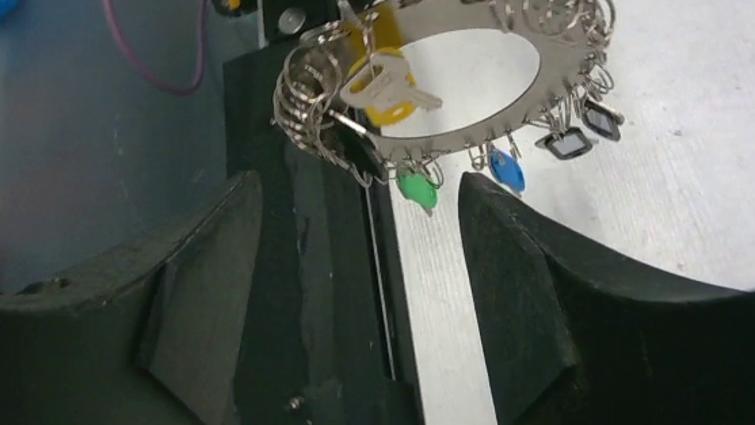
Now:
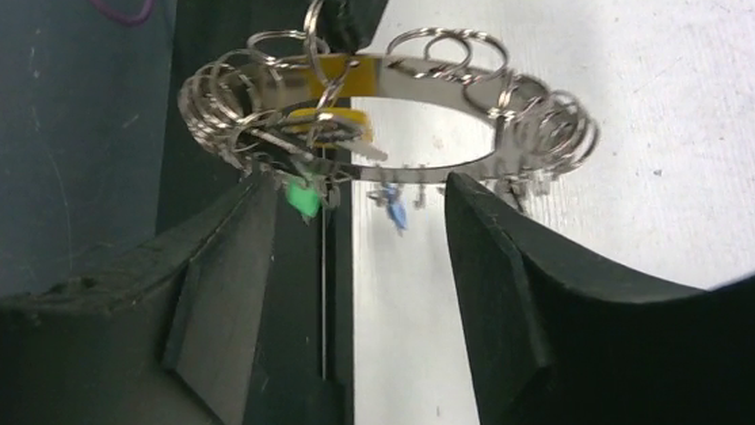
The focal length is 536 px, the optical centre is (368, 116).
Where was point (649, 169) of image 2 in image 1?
[669, 131]
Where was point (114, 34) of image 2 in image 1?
[176, 106]
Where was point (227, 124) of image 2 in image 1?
moved
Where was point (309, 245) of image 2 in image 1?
[362, 257]
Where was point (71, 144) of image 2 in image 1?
[153, 205]
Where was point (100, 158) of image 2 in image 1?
[178, 212]
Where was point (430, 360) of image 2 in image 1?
hidden
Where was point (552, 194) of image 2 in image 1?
[577, 173]
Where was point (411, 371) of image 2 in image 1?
[470, 360]
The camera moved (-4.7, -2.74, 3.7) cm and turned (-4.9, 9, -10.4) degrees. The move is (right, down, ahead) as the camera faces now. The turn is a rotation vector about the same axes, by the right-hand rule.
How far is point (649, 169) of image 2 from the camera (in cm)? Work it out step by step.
Same point in image 1: (669, 131)
Lens distortion: small
Corrected for the turn = (669, 131) rotated by (4.9, -9, 10.4) degrees = (563, 129)
Disparity in x = 563 − 649 = -86 px
Pixels from centre = 563 − 368 = 195 px
Depth = (focal length × move right − pixels from centre × move ahead) / disparity = (536 × (-4.7) − 195 × 3.7) / (-86) = (-2519.2 − 721.5) / (-86) = -3240.7 / (-86) = 37.7 cm
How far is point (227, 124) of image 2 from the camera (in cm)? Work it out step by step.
Same point in image 1: it moved, so can't triangulate
Depth ≈ 16.0 cm
